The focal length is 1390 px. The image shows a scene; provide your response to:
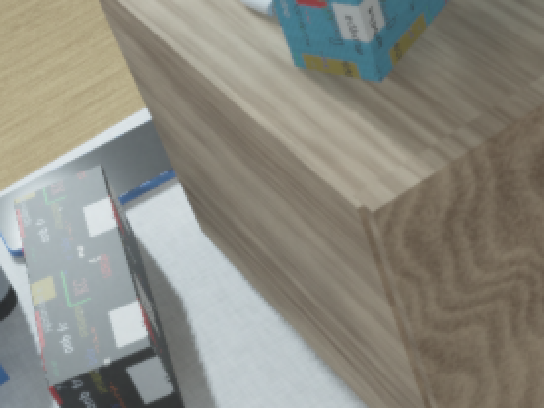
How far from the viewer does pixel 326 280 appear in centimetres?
75.7

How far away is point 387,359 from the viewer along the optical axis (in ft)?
2.406

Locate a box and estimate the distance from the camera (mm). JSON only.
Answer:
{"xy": [95, 312], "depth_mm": 873}

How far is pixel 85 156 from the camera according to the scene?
3.624 feet

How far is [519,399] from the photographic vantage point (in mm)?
742

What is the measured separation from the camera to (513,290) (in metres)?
0.698

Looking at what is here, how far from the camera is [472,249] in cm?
66.8

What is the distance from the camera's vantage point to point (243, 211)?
84.6cm
